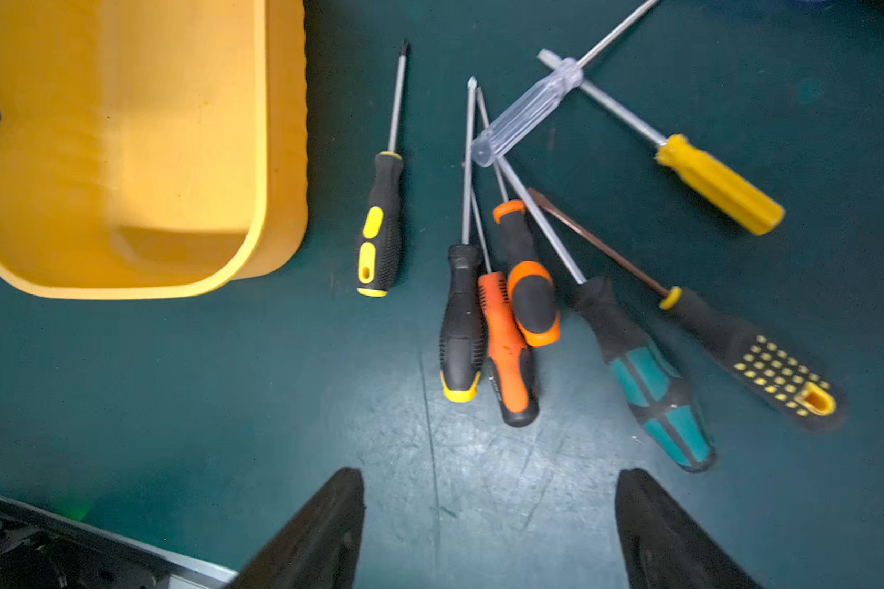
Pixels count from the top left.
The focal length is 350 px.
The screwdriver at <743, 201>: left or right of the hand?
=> Right, judging by the image.
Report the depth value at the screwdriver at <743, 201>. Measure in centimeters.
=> Close to 18.5 cm.
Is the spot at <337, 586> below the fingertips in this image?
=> Yes.
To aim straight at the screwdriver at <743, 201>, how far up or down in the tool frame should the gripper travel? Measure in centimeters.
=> Go 4.5 cm up.
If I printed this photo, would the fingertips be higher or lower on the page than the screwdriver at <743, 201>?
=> In the photo, the fingertips appear lower than the screwdriver at <743, 201>.
